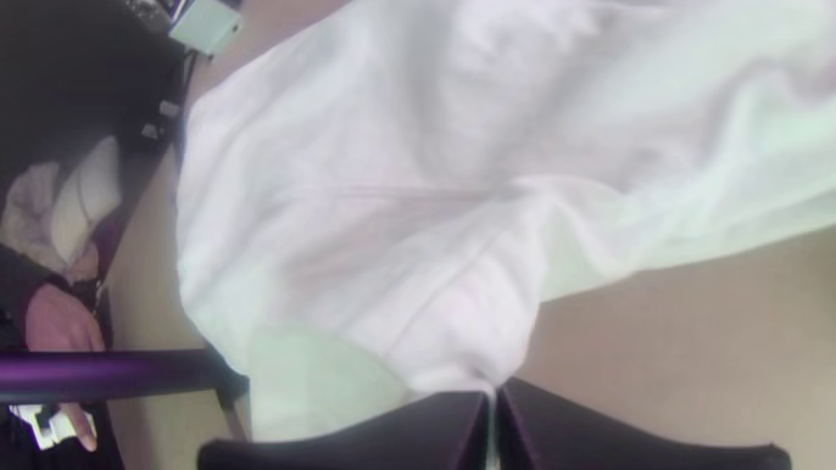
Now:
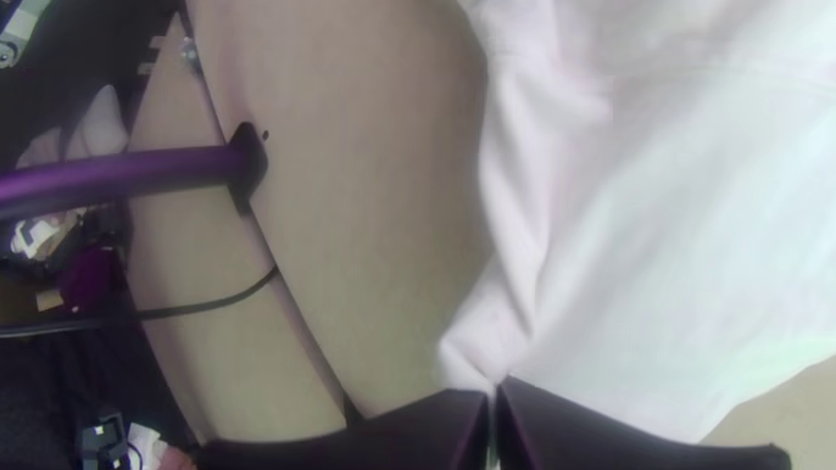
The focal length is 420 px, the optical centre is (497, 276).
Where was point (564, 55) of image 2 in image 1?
hidden
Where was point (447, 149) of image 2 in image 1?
hidden
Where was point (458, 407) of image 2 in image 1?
on the gripper
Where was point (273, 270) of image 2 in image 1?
out of view
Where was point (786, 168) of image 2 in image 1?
out of view
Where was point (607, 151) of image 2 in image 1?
out of view
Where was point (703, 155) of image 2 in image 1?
out of view
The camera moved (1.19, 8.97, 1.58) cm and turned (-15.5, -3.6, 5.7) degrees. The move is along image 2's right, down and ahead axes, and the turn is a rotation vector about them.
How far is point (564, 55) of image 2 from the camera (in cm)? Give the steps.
Same point in image 1: hidden, so can't triangulate
Depth ≈ 14.4 cm
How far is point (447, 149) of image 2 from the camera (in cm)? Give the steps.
Same point in image 1: hidden, so can't triangulate
Depth ≈ 18.3 cm
